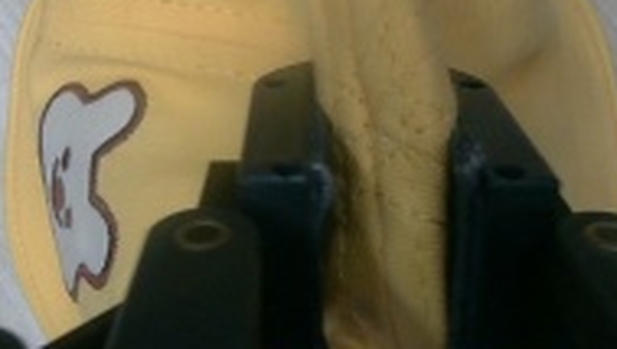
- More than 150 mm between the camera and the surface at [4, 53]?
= yes
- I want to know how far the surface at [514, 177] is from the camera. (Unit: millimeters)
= 81
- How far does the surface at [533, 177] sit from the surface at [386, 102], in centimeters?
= 2.1
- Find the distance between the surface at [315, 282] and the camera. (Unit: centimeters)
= 8.1
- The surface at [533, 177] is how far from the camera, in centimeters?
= 7.8
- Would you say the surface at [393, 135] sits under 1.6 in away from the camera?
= no
